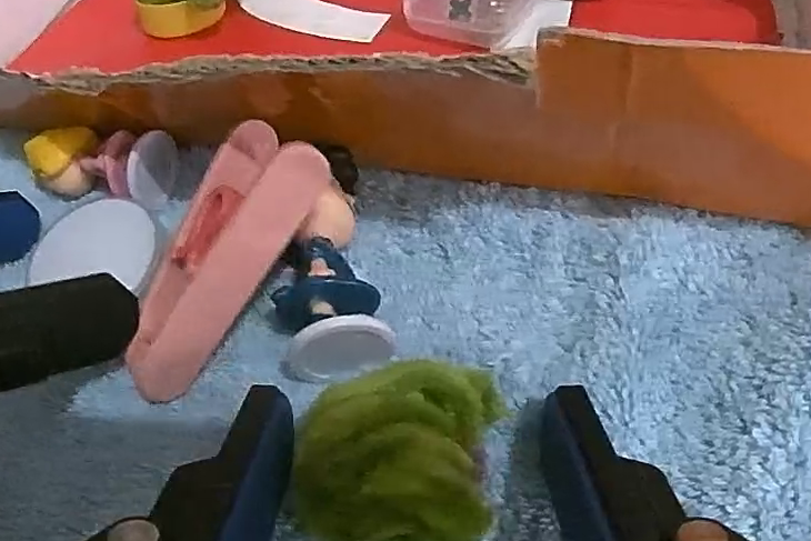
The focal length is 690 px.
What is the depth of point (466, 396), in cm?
11.0
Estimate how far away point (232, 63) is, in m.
0.122
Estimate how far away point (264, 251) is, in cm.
13.5
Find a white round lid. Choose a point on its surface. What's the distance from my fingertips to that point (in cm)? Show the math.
Where the fingertips would meet: at (418, 419), depth ≈ 12.9 cm
White round lid: at (340, 346), depth ≈ 12.7 cm
Forward = object depth - fingertip depth = 12.7 - 12.9 = -0.2 cm
Right of the fingertips ≈ -1.5 cm
Down from the fingertips ≈ -1.5 cm
Straight-line distance = √(forward² + right² + down²) = √((-0.2)² + (-1.5)² + (-1.5)²) = 2.1 cm
